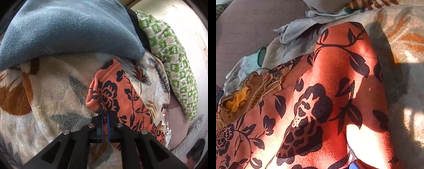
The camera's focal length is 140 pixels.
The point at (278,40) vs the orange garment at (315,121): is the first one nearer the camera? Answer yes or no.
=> No
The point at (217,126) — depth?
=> Approximately 25.8 cm
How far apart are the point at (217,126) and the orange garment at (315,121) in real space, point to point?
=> Approximately 29.1 cm
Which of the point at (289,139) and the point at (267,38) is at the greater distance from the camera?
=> The point at (267,38)
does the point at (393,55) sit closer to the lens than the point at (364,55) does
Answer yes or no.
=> No
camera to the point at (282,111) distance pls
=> Approximately 16.2 cm
